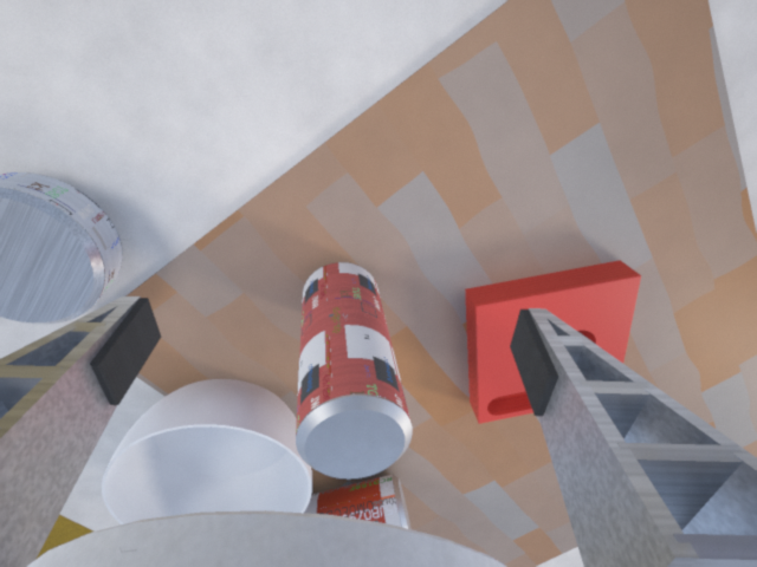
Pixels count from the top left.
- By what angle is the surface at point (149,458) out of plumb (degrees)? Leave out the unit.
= 24
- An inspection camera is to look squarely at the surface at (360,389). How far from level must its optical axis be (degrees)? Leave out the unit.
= 1
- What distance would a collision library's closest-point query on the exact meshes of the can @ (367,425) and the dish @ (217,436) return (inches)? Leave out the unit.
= 2.6
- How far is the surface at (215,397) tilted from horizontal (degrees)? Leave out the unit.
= 79
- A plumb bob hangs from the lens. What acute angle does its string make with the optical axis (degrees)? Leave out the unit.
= 31
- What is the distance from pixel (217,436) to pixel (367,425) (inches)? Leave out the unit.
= 8.9
